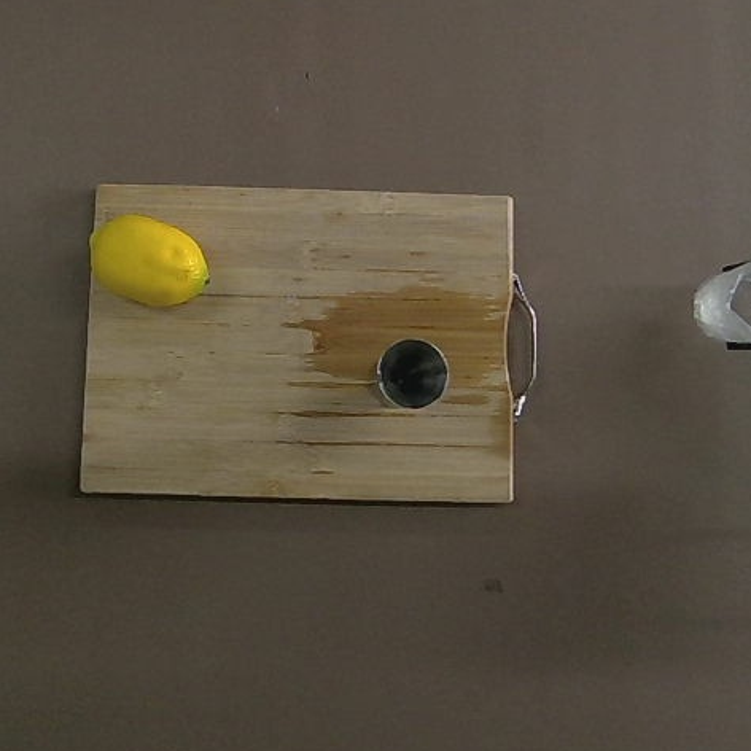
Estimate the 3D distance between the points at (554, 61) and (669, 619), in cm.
45.7
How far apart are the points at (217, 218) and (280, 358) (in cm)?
12.3
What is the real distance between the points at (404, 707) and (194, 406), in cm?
28.0
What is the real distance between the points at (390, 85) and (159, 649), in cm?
48.8
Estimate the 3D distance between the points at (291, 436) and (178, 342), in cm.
11.5
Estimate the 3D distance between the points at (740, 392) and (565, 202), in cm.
20.6
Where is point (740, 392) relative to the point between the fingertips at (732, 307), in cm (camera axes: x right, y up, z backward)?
3.4, -7.0, -7.1
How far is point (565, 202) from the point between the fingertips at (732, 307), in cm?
15.9
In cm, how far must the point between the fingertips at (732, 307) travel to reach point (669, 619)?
25.1
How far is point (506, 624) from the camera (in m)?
0.85
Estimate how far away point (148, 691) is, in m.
0.83
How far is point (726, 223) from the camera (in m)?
0.89
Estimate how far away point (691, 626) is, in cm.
84.9
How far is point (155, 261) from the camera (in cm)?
80.7
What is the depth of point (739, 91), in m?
0.90
